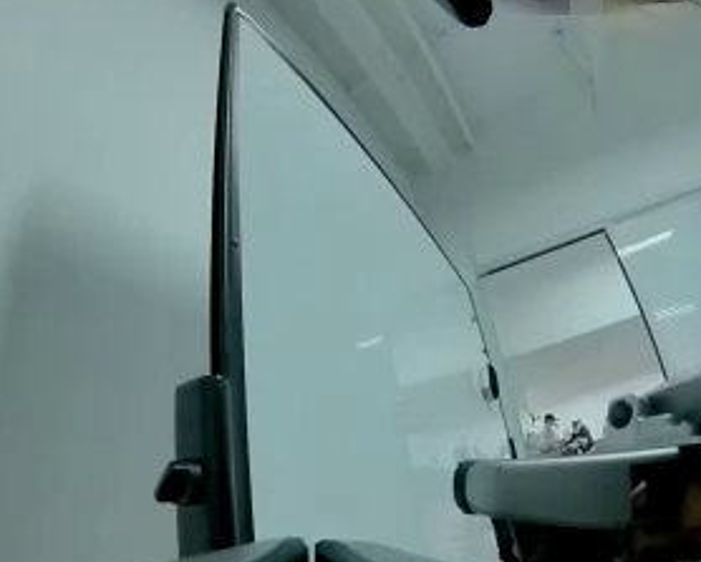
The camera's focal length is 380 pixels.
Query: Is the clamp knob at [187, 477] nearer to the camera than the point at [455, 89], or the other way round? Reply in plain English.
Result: Looks like the clamp knob at [187, 477].
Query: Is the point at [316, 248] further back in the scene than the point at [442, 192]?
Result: no
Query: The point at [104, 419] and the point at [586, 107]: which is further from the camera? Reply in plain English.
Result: The point at [586, 107] is the more distant one.
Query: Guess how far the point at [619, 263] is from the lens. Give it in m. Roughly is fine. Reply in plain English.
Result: Estimated at 2.1 m.
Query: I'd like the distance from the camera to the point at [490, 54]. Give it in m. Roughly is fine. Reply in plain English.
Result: Looks like 2.2 m.
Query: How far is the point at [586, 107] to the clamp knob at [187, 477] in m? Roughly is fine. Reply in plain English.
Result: 3.1 m or so.
